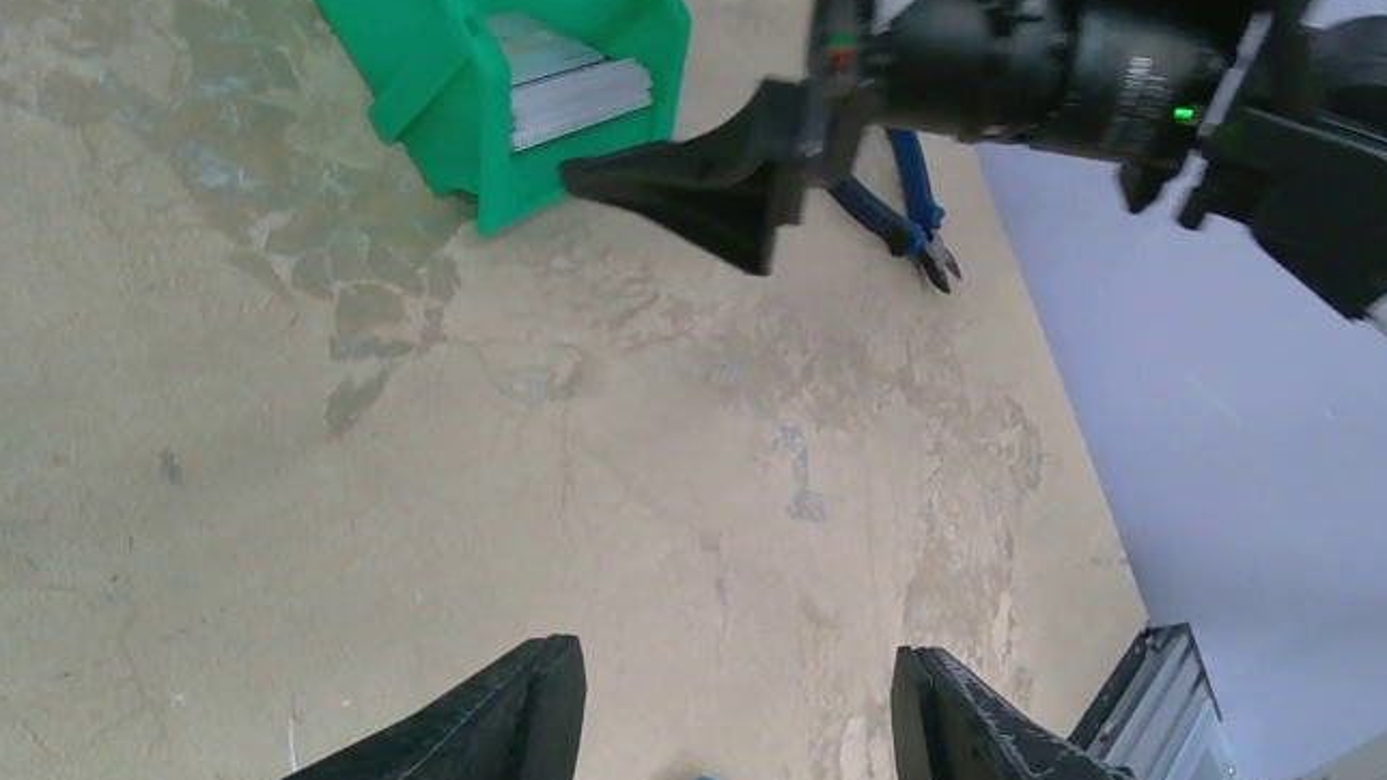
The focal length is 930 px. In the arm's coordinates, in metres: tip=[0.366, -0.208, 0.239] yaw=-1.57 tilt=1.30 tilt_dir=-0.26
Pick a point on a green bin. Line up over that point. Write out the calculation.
Green bin: at (412, 29)
Where the gripper would land: (285, 751)
Offset right in the image ≈ -0.021 m, after correcting for the viewing angle (in raw pixels, the point is right of the landing spot)
Offset up in the image ≈ 0.248 m
Image right, in the arm's axes = (cos(yaw), sin(yaw)) = (cos(-1.57), sin(-1.57)) = (0.001, -1.000)
Image up, in the arm's axes = (-sin(yaw), cos(yaw)) = (1.000, 0.001)
Move = offset right × image right + offset up × image up = -0.021 × (0.001, -1.000) + 0.248 × (1.000, 0.001) = (0.248, 0.021) m
New position = tip + move = (0.366, -0.208) + (0.248, 0.021) = (0.614, -0.187) m
Length of the move = √(0.248² + 0.021²) = 0.249 m
Lined up to begin with (within 0.02 m)? 0.249 ≥ 0.02, so no
